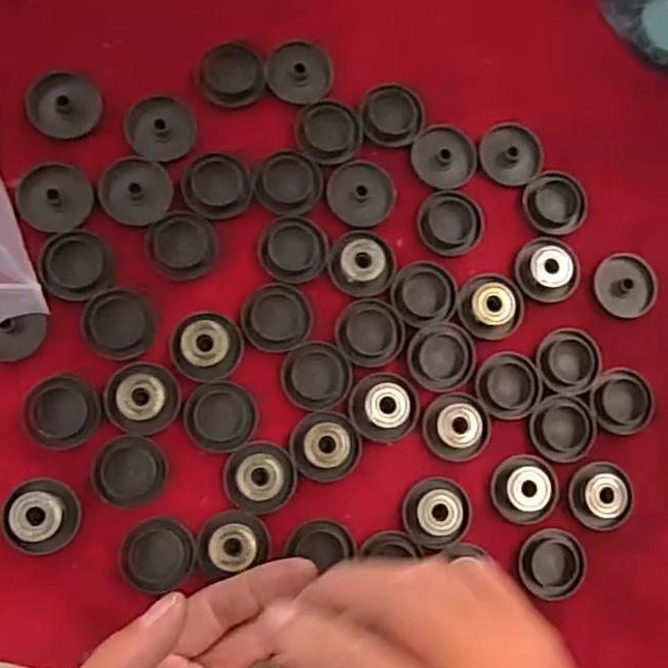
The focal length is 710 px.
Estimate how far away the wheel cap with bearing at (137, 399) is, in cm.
32.7
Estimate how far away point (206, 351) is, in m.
0.33
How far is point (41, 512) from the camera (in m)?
0.31
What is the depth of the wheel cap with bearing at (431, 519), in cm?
33.9
